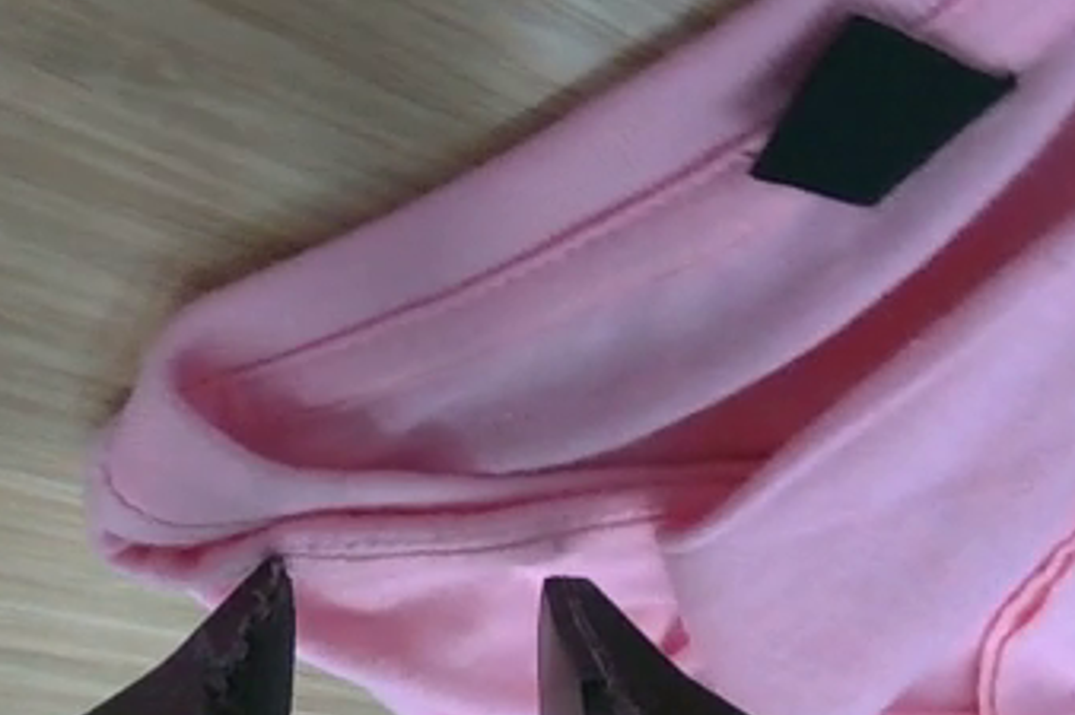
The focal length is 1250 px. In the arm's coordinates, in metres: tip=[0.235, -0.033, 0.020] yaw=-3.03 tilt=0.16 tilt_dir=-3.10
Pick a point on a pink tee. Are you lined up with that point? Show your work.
Pink tee: at (1054, 459)
Where the gripper would land: (419, 563)
Gap right in the picture ≈ 0.068 m
Gap up in the picture ≈ 0.022 m
Picture right, in the arm's axes = (cos(yaw), sin(yaw)) = (cos(-3.03), sin(-3.03)) = (-0.994, -0.111)
Picture up, in the arm's axes = (-sin(yaw), cos(yaw)) = (0.111, -0.994)
Move = gap right × picture right + gap up × picture up = 0.068 × (-0.994, -0.111) + 0.022 × (0.111, -0.994) = (-0.065, -0.029) m
Target = tip + move = (0.235, -0.033) + (-0.065, -0.029) = (0.170, -0.062) m
Distance to move = √((-0.065)² + (-0.029)²) = 0.071 m
Lined up (within 0.02 m)? 0.071 ≥ 0.02, so no
